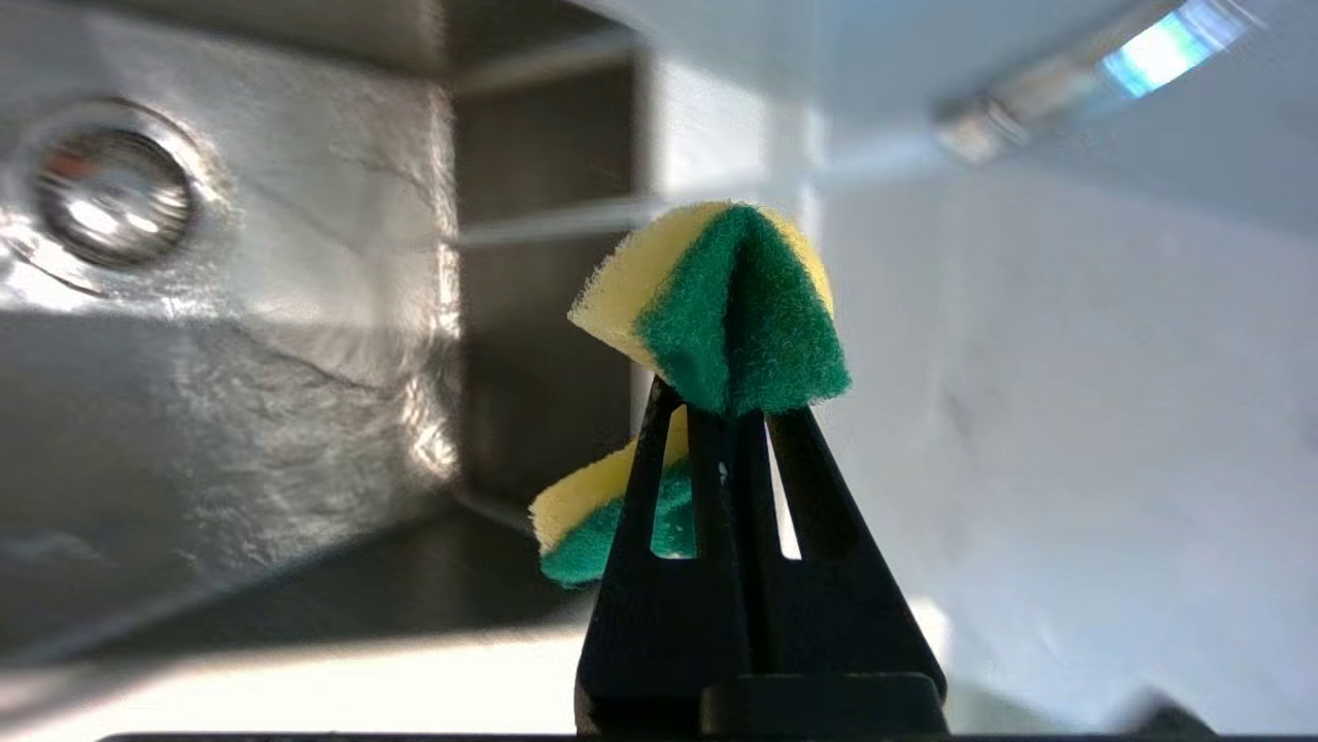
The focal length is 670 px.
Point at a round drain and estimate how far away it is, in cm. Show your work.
Pixel: (116, 204)
Endpoints: (108, 129), (119, 266)
Span in the image = sqrt((119 - 108)**2 + (266 - 129)**2) = 137 px
Actual span ~ 8.3 cm
Depth = focal length * actual span / span in the image = 670 * 8.3 / 137 = 40.6 cm
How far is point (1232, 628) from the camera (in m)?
0.443
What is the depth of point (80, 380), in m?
0.407
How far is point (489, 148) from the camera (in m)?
0.574
